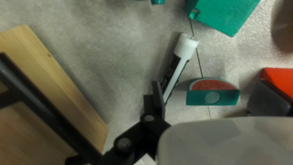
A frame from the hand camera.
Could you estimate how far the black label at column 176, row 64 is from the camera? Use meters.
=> The camera is 0.161 m from the black label at column 176, row 64.
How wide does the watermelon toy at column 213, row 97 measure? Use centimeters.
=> Roughly 2.9 cm.
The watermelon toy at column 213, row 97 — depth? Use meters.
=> I'd estimate 0.169 m.
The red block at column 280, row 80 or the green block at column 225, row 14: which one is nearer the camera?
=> Pretty sure it's the green block.
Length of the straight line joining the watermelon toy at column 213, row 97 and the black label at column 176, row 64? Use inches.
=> approx 2.0 in
